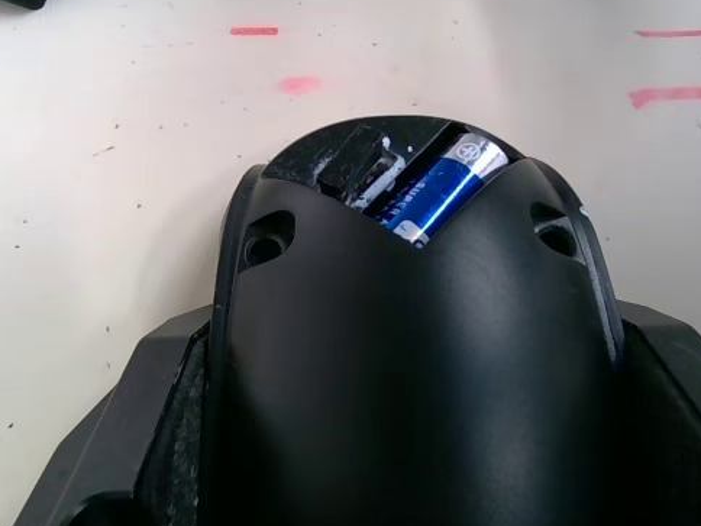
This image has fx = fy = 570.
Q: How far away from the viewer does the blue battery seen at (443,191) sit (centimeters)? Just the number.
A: 8.7
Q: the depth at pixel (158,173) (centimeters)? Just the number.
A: 11.0
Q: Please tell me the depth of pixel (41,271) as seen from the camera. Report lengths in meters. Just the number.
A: 0.104
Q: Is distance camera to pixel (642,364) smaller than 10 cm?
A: yes
